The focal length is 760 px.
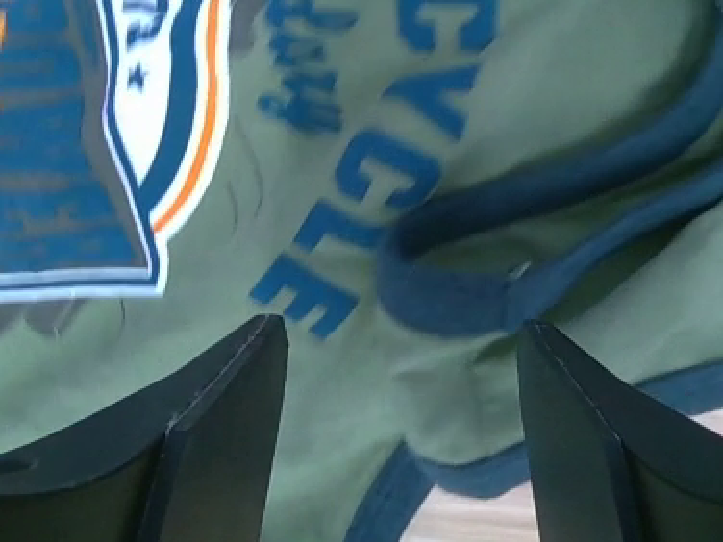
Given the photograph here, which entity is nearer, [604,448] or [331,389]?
[604,448]

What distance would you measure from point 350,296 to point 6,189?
4.22 inches

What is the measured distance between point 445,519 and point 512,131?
127 mm

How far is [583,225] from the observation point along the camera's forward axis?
7.79 inches

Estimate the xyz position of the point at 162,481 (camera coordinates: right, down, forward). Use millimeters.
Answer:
(-20, 22, 80)

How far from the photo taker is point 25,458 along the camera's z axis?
0.077m

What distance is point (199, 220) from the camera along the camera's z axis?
0.744 ft

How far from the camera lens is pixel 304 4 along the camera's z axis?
0.204 m

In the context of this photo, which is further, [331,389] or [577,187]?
[331,389]

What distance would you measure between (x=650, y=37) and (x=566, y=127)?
0.032 m

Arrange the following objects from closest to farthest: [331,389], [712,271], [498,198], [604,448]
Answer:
[604,448] < [712,271] < [498,198] < [331,389]

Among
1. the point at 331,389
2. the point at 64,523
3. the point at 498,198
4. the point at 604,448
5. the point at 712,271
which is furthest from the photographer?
the point at 331,389

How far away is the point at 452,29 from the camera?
0.657ft

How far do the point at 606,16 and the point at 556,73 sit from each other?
0.020 meters

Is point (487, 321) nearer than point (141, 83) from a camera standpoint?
Yes

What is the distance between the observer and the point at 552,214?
7.93 inches

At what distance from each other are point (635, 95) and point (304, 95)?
90 mm

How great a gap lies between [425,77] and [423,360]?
0.076 m

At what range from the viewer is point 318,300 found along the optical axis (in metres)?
0.220

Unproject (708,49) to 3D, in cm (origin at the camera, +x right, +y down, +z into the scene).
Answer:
(8.9, -5.7, 18.4)

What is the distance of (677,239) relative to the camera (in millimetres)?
181

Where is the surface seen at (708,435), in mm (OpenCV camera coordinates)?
(40, 19, 85)

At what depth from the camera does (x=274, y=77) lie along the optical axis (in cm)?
21.1
